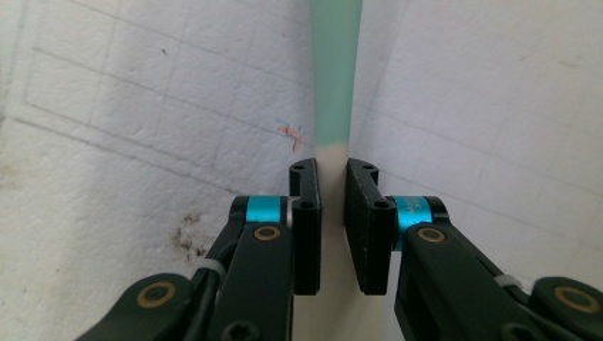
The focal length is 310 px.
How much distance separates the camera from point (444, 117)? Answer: The depth is 11.2 centimetres.
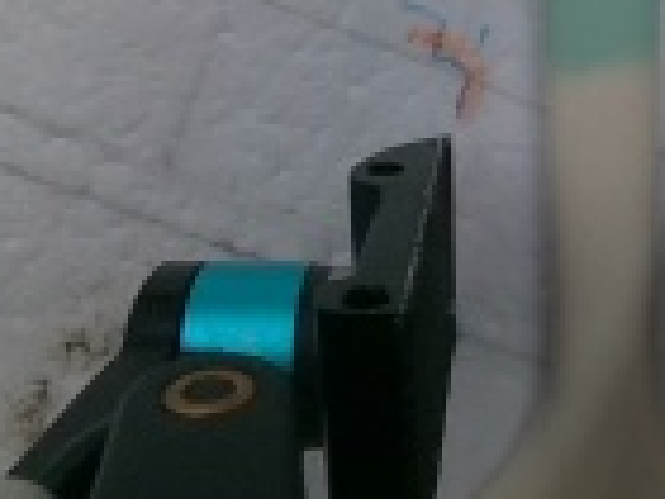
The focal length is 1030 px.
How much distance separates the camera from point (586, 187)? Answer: The depth is 9.9 centimetres.
